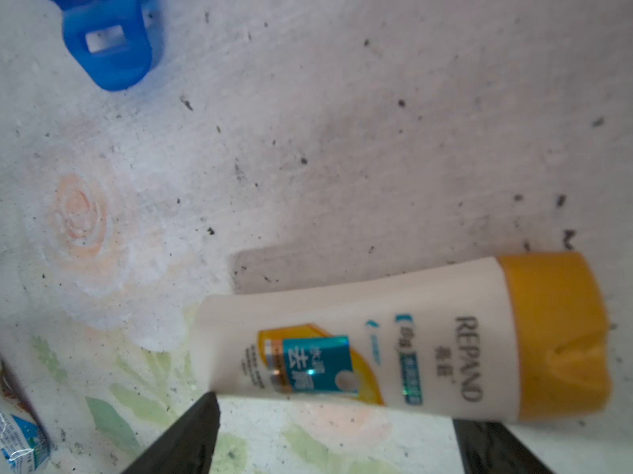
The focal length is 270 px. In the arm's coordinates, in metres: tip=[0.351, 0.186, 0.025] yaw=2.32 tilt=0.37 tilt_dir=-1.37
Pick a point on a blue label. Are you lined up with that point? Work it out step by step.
Blue label: at (318, 359)
Where the gripper would land: (350, 367)
Offset right in the image ≈ -0.003 m
Offset up in the image ≈ 0.022 m
Image right, in the arm's axes = (cos(yaw), sin(yaw)) = (cos(2.32), sin(2.32)) = (-0.681, 0.732)
Image up, in the arm's axes = (-sin(yaw), cos(yaw)) = (-0.732, -0.681)
Move = offset right × image right + offset up × image up = -0.003 × (-0.681, 0.732) + 0.022 × (-0.732, -0.681) = (-0.014, -0.017) m
Goal = tip + move = (0.351, 0.186) + (-0.014, -0.017) = (0.337, 0.169) m
Distance to move = √((-0.014)² + (-0.017)²) = 0.022 m
Lined up (within 0.02 m)? 0.022 ≥ 0.02, so no
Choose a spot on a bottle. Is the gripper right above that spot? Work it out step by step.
Bottle: at (478, 339)
Where the gripper would land: (350, 367)
Offset right in the image ≈ 0.039 m
Offset up in the image ≈ 0.036 m
Image right, in the arm's axes = (cos(yaw), sin(yaw)) = (cos(2.32), sin(2.32)) = (-0.681, 0.732)
Image up, in the arm's axes = (-sin(yaw), cos(yaw)) = (-0.732, -0.681)
Move = offset right × image right + offset up × image up = 0.039 × (-0.681, 0.732) + 0.036 × (-0.732, -0.681) = (-0.053, 0.004) m
Goal = tip + move = (0.351, 0.186) + (-0.053, 0.004) = (0.298, 0.190) m
Distance to move = √((-0.053)² + 0.004²) = 0.053 m
Lined up (within 0.02 m)? 0.053 ≥ 0.02, so no
